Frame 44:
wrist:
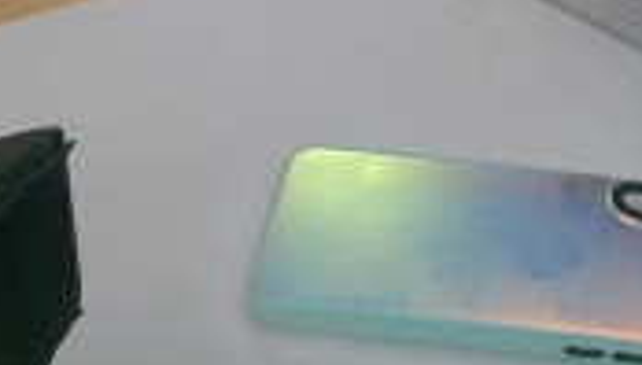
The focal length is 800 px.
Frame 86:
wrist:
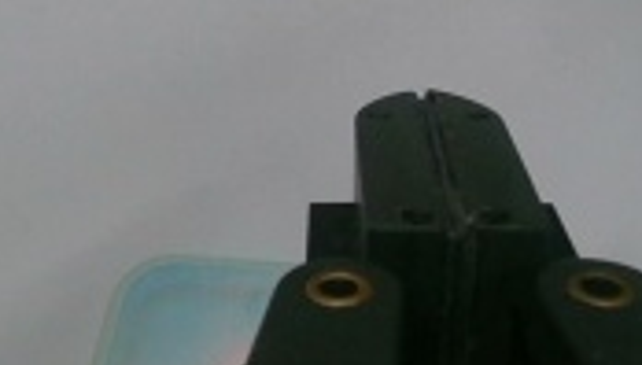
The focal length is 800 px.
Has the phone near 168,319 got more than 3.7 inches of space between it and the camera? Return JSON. {"result": true}
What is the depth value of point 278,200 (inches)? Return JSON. {"result_in": 7.7}
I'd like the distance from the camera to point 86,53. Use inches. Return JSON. {"result_in": 8.9}
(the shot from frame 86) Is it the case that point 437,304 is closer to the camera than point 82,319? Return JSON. {"result": true}
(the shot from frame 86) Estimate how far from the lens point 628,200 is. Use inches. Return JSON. {"result_in": 7.5}
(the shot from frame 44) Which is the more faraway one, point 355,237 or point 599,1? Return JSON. {"result": "point 599,1"}
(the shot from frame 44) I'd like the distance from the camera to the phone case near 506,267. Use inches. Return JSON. {"result_in": 9.6}
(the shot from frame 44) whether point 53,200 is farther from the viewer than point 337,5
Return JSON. {"result": false}
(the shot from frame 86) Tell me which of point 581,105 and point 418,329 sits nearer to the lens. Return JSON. {"result": "point 418,329"}
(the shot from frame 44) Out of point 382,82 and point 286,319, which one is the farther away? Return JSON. {"result": "point 382,82"}
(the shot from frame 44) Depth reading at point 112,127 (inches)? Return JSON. {"result_in": 12.4}
